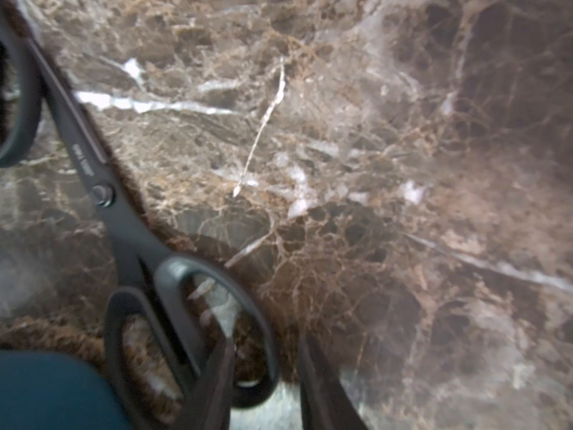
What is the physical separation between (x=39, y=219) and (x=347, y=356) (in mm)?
149

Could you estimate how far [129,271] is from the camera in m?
0.100

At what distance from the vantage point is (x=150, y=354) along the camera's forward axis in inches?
4.07

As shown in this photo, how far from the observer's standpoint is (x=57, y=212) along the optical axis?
100 mm

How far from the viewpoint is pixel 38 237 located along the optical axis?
10.1 centimetres

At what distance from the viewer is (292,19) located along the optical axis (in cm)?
9.7

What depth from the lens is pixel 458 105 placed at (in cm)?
9.9

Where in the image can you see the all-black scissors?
(102, 194)

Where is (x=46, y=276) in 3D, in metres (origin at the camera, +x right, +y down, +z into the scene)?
(-0.113, 0.027, 0.102)

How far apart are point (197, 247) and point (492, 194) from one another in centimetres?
11.7

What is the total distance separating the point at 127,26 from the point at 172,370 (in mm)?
137

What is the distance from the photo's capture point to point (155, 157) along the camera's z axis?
0.099 m

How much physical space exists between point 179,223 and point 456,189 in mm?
112

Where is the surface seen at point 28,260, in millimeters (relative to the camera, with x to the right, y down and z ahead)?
(-123, 20, 101)

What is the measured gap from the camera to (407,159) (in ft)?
0.327
